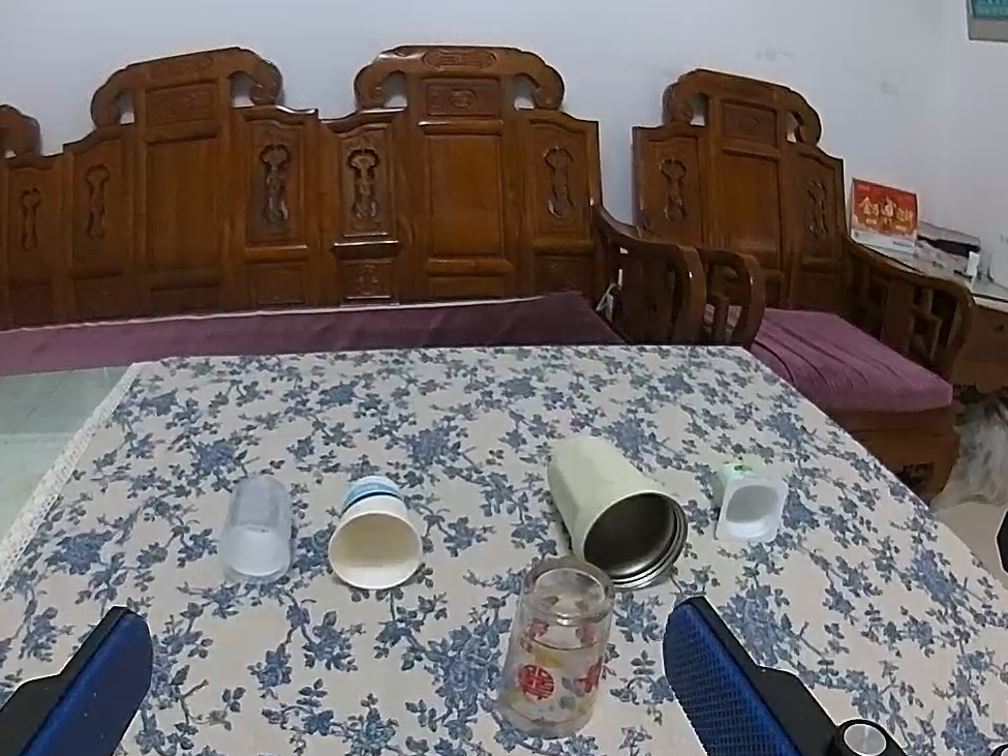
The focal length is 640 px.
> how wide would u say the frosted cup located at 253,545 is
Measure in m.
I'd say 0.055 m.
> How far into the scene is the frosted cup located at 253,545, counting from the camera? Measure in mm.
I'd say 488 mm.
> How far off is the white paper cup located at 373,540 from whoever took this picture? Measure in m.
Close to 0.483 m.
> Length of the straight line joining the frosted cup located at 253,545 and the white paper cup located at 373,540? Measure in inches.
I get 3.8 in.
